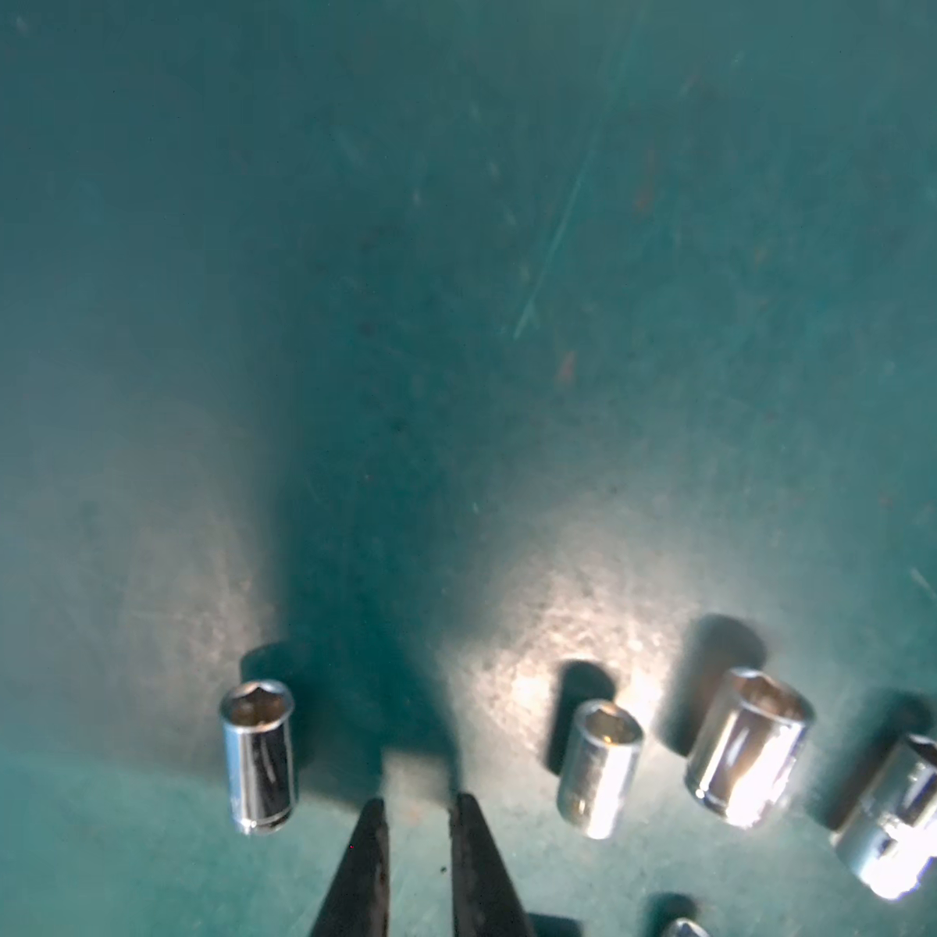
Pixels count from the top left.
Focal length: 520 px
<question>If a card slides sideways across the lens and the shiny socket at (759, 717) is still visible after the outer socket at (915, 802) is hidden, which side did the card come from, left or right?</question>
<answer>Right</answer>
<question>If a cloth is pulled across the picture starting from the left edge, which gets covered first: the outer socket at (915, 802) or the shiny socket at (759, 717)?</question>
<answer>The shiny socket</answer>
